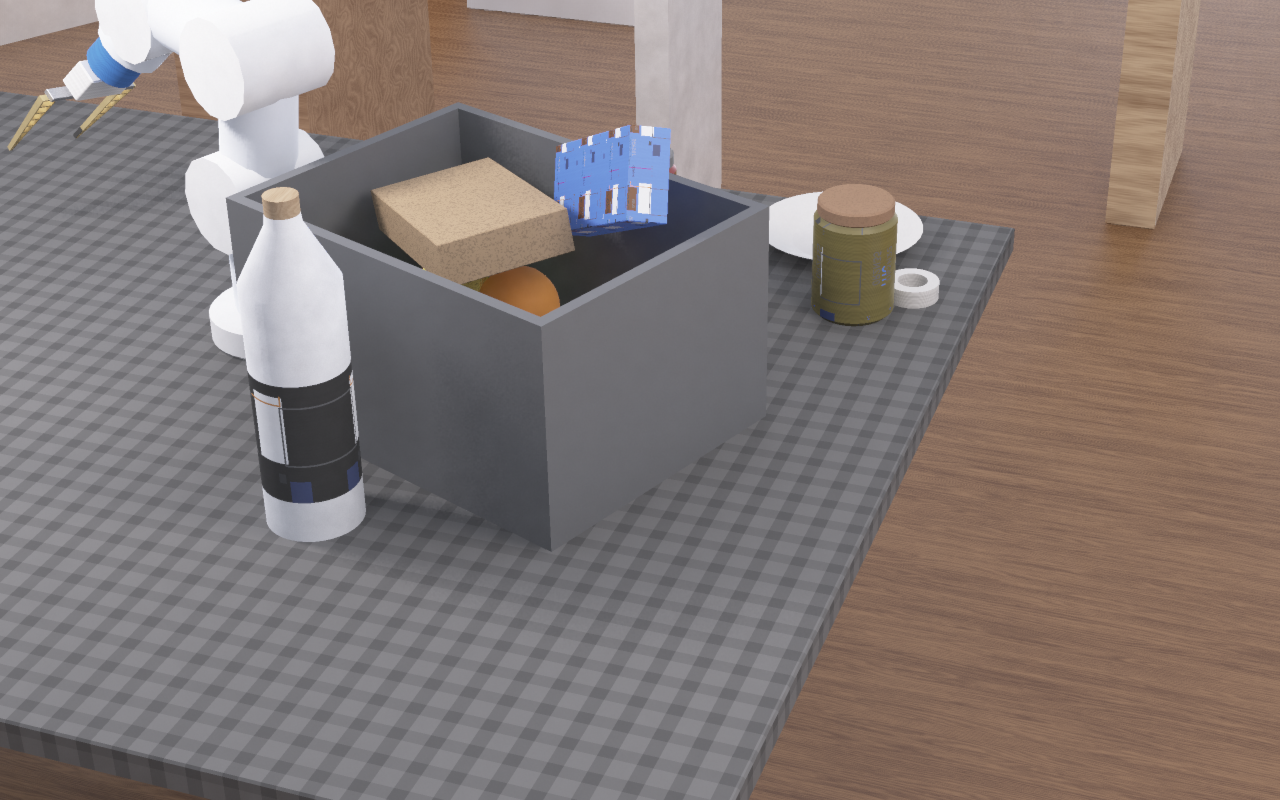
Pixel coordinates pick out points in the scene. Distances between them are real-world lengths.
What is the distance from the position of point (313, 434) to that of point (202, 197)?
0.398m

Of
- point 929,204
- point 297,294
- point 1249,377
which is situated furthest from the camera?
point 929,204

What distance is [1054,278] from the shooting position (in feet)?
11.865

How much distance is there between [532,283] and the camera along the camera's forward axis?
1.949m

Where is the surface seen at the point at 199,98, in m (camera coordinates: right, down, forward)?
(-0.420, -0.288, 1.971)

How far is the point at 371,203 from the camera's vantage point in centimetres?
203.1

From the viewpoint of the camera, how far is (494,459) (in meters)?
1.784

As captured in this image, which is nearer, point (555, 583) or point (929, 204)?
point (555, 583)

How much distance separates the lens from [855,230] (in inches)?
81.63

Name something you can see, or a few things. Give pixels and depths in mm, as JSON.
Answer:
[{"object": "bottle", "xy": [300, 378], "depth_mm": 1721}]

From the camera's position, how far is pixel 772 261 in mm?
2265

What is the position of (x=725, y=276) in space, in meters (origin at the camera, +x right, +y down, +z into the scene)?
(0.077, -0.111, 1.849)

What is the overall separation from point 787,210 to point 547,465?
2.315ft

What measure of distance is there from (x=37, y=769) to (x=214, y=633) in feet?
3.119

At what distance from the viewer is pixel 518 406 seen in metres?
1.733

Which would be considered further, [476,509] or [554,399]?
[476,509]

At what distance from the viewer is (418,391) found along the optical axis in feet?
5.969

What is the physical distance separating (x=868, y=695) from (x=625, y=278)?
103.7 centimetres
